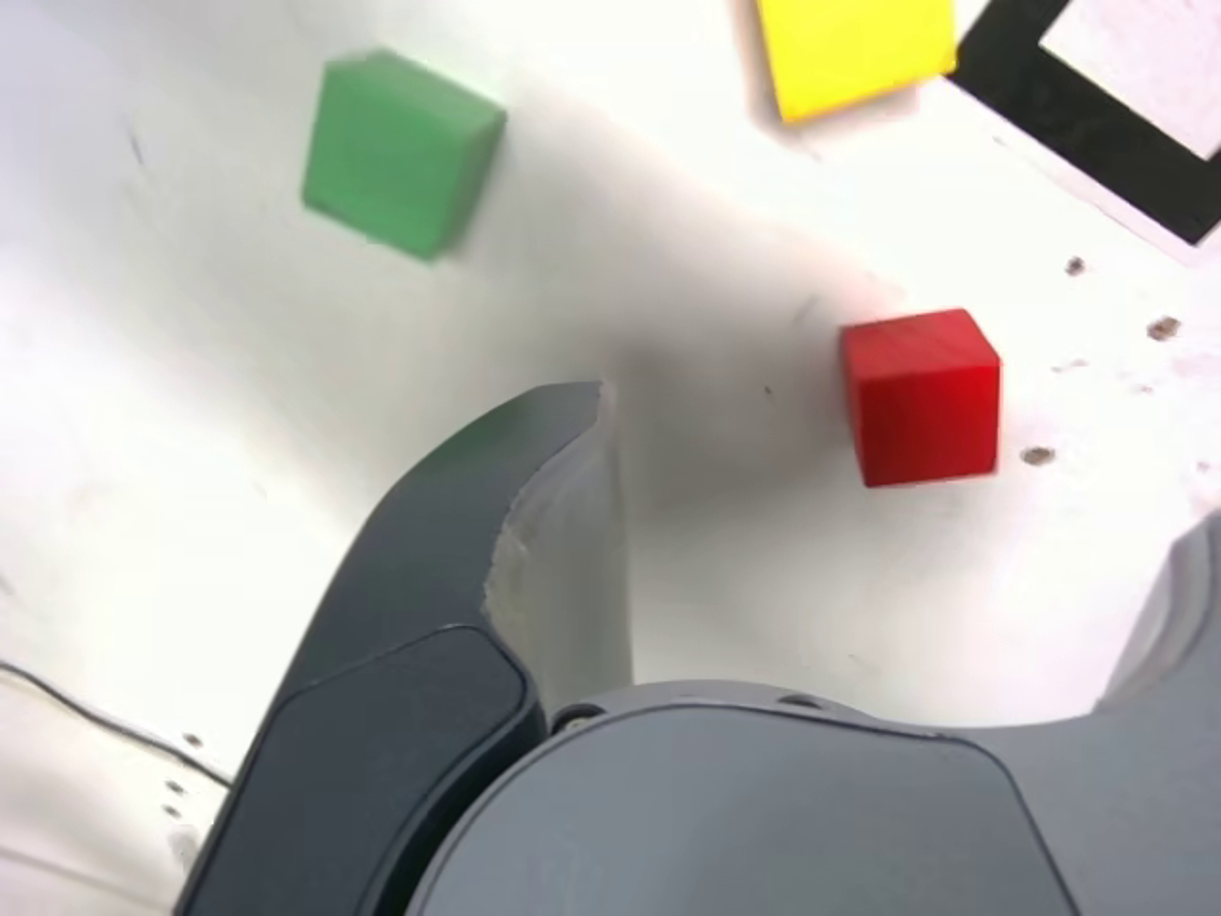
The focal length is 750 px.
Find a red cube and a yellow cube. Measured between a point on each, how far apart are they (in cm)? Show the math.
Red cube: at (920, 397), depth: about 21.8 cm
Yellow cube: at (855, 54), depth: about 17.2 cm
Offset across the image: about 8.4 cm
Depth offset = 21.8 - 17.2 = 4.6 cm
Total distance = sqrt(offset across the image^2 + depth offset^2) = sqrt(8.4^2 + 4.6^2) = 9.6 cm
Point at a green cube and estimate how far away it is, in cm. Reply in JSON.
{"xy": [401, 151], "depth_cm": 19.6}
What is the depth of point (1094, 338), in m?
0.242
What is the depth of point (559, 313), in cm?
26.0
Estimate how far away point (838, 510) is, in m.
0.292
